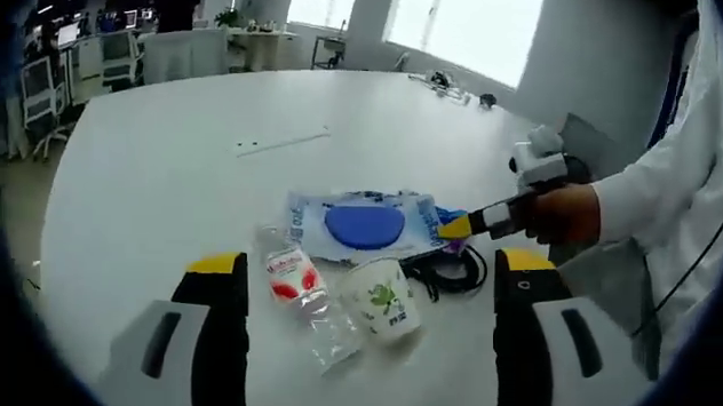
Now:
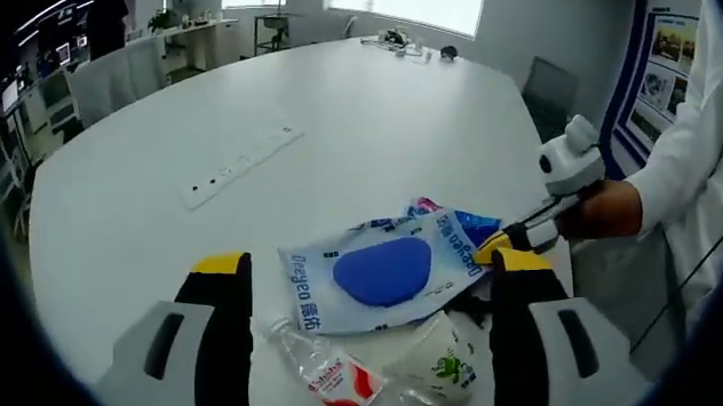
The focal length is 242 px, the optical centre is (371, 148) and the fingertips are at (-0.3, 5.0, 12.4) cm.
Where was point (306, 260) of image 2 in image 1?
[309, 204]
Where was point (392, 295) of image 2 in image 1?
[363, 242]
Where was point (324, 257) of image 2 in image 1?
[322, 206]
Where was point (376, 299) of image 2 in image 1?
[350, 241]
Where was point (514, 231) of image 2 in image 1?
[475, 214]
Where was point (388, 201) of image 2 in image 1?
[387, 184]
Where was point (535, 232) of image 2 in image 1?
[489, 213]
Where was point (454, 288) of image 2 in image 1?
[415, 250]
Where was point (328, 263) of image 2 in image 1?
[323, 209]
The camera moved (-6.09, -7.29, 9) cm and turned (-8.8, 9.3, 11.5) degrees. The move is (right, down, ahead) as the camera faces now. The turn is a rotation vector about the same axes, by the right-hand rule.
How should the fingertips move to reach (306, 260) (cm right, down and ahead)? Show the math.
Same point in image 1: (309, 204)
Lens distortion: too large to triangulate
Depth by eye ≈ 23.7 cm
Right of the camera ≈ -7.1 cm
Down from the camera ≈ 12.2 cm
From the fingertips = (right, down, depth) − fingertips = (-7.1, 12.2, 23.7) − (-0.3, 5.0, 12.4) = (-6.8, 7.2, 11.3) cm
Would closing now pinch that exact spot? no
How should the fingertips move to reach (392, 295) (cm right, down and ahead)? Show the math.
Same point in image 1: (363, 242)
Lens distortion: too large to triangulate
Depth by eye ≈ 21.1 cm
Right of the camera ≈ 2.2 cm
Down from the camera ≈ 14.9 cm
From the fingertips = (right, down, depth) − fingertips = (2.2, 14.9, 21.1) − (-0.3, 5.0, 12.4) = (2.5, 9.9, 8.7) cm
Would closing now pinch that exact spot? no
